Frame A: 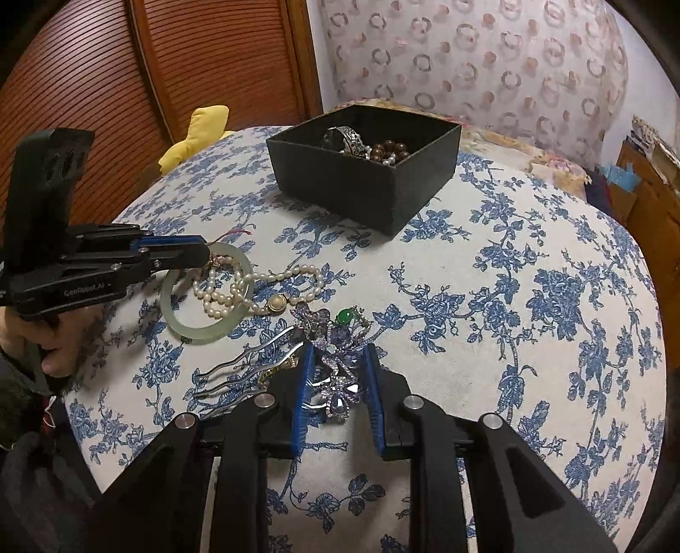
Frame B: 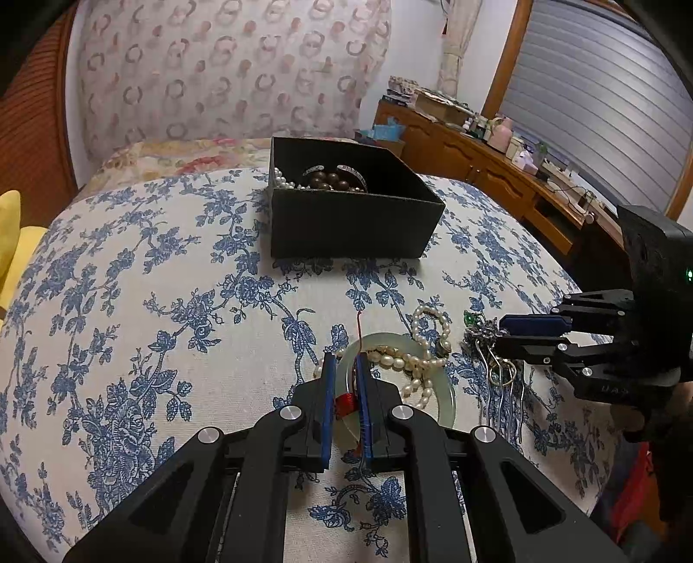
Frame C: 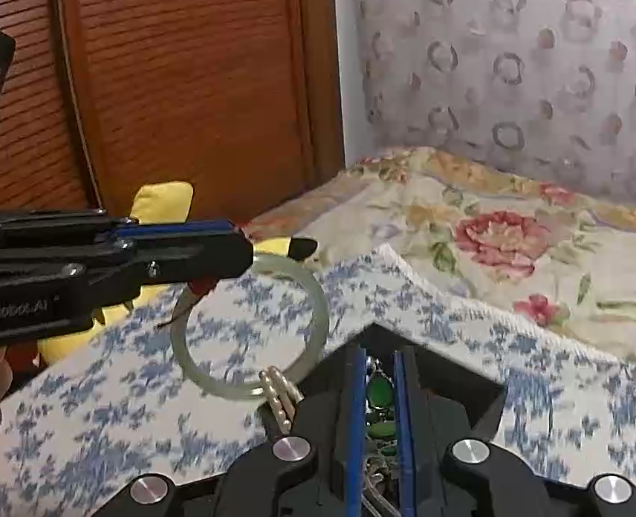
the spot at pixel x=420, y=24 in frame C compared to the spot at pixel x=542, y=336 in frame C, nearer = the spot at pixel x=542, y=336 in frame C
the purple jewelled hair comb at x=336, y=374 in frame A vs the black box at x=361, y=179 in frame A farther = the black box
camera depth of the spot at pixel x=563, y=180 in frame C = 1883 millimetres
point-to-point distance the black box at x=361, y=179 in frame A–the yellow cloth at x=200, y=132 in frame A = 604 millimetres
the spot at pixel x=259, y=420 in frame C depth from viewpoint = 372 millimetres
